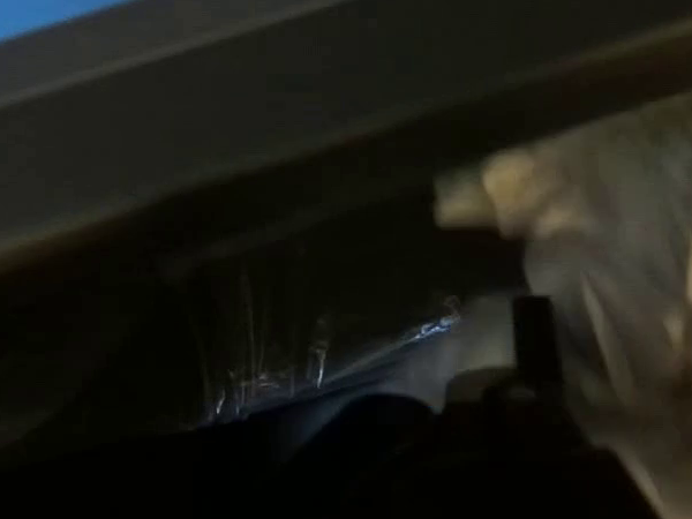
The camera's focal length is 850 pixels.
What's the length of the vector from the point at (149, 359) to the rubbish bin at (303, 75)?
Answer: ~38.7 centimeters
What depth would a depth sensor at the camera report for the rubbish bin at (303, 75)?
Answer: Maybe 9.3 centimeters.
Is the point at (160, 135) less than 6.2 centimeters from the camera? True or false?
Answer: False
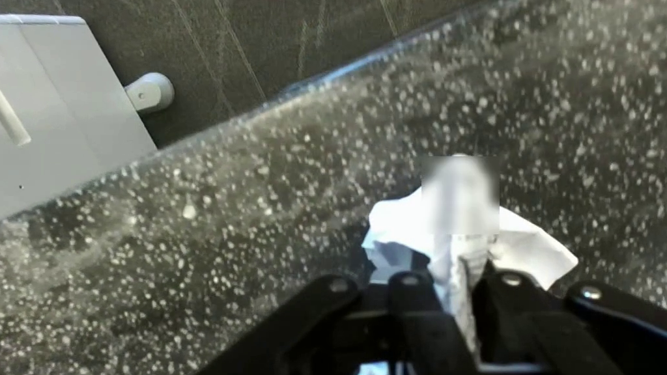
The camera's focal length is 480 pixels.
What's the length of the vector from the tissue at (466, 226) to the point at (217, 117)?
Answer: ~97.9 centimeters
What depth would a depth sensor at the camera report for the tissue at (466, 226)?
Answer: Maybe 14.1 centimeters.
Is the point at (286, 180) less than 43 centimeters from the camera? True or false?
Answer: True
